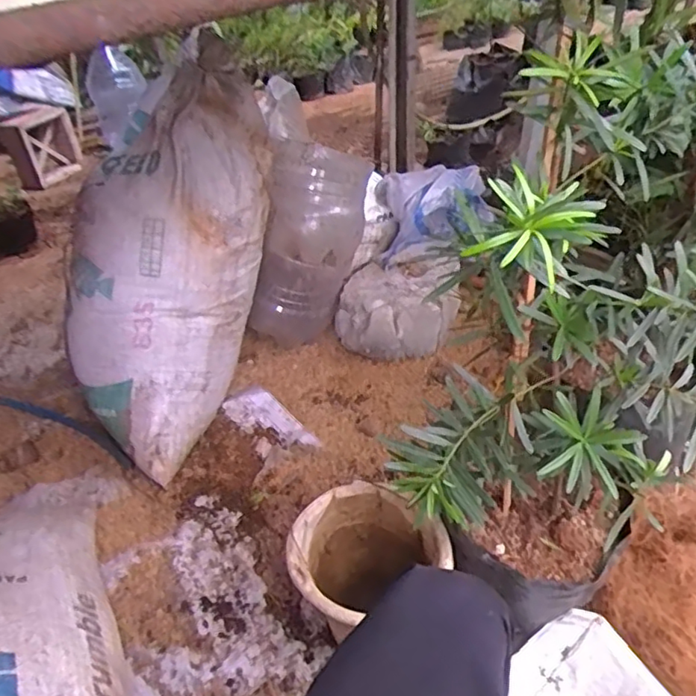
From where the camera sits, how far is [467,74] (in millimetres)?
2226

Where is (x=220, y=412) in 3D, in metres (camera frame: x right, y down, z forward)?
(-0.260, 0.132, 1.214)

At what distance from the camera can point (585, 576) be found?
722 mm

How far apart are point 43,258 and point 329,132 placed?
119.9cm

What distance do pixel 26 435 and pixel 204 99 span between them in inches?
28.66

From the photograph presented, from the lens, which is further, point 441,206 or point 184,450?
point 441,206

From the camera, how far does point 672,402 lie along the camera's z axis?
0.602m

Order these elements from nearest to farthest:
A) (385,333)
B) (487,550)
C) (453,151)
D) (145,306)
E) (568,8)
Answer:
(568,8), (487,550), (145,306), (385,333), (453,151)

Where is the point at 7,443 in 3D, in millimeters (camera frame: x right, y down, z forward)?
(-659, 186, 1152)

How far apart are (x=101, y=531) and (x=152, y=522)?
83mm

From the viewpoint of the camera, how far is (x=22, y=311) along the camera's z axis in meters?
1.482

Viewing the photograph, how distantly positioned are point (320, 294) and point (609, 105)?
0.881 m

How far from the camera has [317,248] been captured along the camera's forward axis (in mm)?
1271

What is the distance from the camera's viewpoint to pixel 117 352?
110.1 centimetres

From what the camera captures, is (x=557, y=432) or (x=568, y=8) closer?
(x=568, y=8)

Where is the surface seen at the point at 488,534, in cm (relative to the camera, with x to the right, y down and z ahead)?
(18.2, 24.1, 76.8)

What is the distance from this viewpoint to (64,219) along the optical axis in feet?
5.949

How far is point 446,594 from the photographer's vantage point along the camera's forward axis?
47.9cm

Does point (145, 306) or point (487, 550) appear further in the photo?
point (145, 306)

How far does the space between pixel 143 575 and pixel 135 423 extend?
0.921 ft

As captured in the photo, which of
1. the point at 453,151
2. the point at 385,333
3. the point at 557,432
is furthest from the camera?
the point at 453,151

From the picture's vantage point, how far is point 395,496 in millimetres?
914

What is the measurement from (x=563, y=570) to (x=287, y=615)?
419 mm
